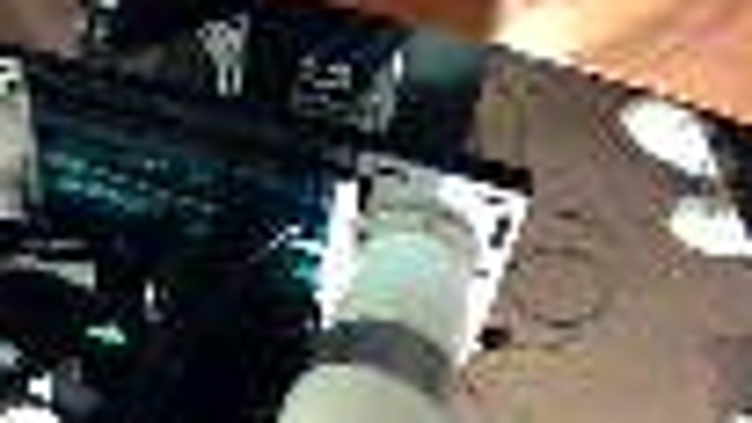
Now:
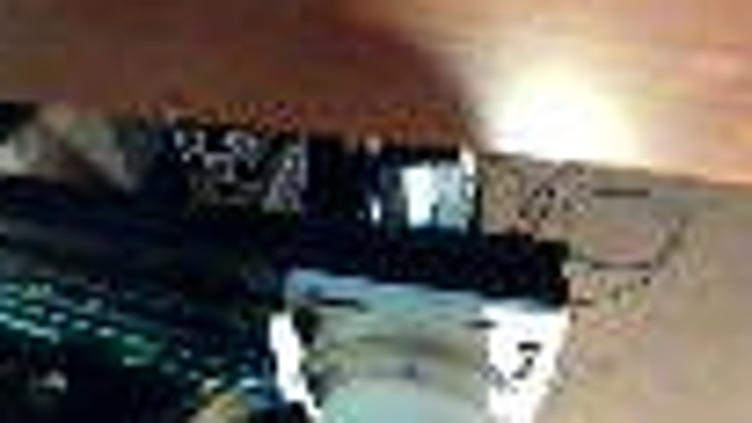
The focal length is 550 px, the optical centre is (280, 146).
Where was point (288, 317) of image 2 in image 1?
[353, 183]
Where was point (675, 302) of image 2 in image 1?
[594, 365]
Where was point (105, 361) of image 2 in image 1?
[165, 232]
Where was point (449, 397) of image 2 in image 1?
[447, 243]
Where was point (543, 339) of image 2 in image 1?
[510, 212]
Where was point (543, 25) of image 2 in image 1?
out of view
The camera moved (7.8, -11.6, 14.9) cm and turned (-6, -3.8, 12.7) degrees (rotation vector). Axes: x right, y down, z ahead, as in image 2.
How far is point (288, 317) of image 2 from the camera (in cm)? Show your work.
Match in image 1: (353, 183)
Lens distortion: small
Without the rotation = (353, 183) rotated by (6, 3.8, -12.7) degrees = (390, 105)
Disparity in y = 105 − 317 = -212 px
Pixels from centre = 105 − 146 = -41 px
Depth = (focal length × move down − pixels from centre × move ahead) / disparity = (550 × (-11.6) − (-41) × 14.9) / (-212) = (-6380 − (-610.9)) / (-212) = -5769.1 / (-212) = 27.2 cm
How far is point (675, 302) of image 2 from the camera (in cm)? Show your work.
Match in image 1: (594, 365)
Lens distortion: too large to triangulate
Depth ≈ 101.8 cm
